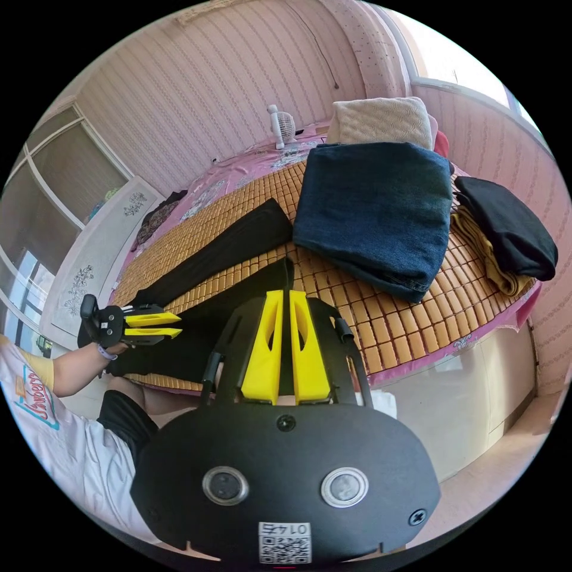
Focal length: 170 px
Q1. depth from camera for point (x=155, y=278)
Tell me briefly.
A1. Point (x=155, y=278) is at a depth of 61.9 centimetres.

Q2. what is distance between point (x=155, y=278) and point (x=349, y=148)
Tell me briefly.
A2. As the crow flies, point (x=155, y=278) to point (x=349, y=148) is 83.3 centimetres.

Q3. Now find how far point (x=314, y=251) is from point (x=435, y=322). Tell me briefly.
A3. Point (x=435, y=322) and point (x=314, y=251) are 24.8 centimetres apart.

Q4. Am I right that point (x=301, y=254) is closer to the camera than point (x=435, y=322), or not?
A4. No

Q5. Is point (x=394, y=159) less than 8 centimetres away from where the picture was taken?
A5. No

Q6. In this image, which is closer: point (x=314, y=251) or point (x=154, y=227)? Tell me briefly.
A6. Weighing point (x=314, y=251) against point (x=154, y=227) for camera distance, the nearer is point (x=314, y=251).

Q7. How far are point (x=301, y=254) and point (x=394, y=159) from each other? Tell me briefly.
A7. From point (x=301, y=254) to point (x=394, y=159) it is 27.0 centimetres.

